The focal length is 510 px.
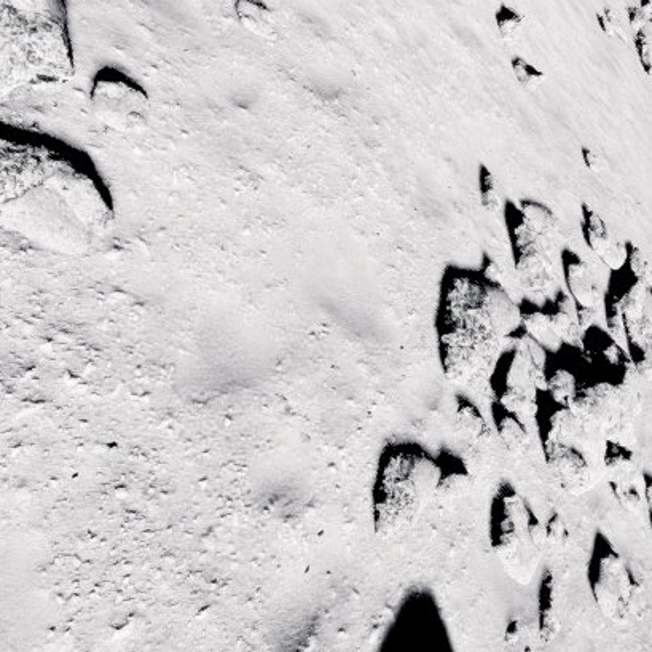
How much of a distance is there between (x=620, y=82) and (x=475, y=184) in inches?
395

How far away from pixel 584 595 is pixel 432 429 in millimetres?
3565

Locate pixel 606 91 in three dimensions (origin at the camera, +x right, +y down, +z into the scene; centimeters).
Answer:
(775, -647, 1339)

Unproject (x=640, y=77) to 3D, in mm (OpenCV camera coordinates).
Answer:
(10246, -8112, 15741)

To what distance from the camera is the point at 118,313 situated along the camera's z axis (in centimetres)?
423

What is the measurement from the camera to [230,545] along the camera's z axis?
4262mm

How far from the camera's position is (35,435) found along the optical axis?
3.66 m

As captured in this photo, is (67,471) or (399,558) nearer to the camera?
(67,471)

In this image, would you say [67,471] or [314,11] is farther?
[314,11]

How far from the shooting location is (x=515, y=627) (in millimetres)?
6008

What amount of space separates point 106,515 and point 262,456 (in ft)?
4.35

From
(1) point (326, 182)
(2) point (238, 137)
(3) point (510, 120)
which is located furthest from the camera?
(3) point (510, 120)

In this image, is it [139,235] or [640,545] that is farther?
[640,545]

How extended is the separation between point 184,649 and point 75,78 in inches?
187

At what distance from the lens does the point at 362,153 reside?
6720 mm

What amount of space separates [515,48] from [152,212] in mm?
9637

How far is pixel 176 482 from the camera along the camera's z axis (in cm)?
413

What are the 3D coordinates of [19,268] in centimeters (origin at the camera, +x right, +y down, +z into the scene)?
(-226, -44, 389)

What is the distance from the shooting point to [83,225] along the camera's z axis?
13.5 ft

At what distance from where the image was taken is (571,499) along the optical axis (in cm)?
752

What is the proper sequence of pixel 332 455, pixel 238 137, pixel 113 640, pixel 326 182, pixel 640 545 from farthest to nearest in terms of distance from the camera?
pixel 640 545, pixel 326 182, pixel 238 137, pixel 332 455, pixel 113 640

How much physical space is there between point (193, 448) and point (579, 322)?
7581mm

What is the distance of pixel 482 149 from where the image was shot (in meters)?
8.66
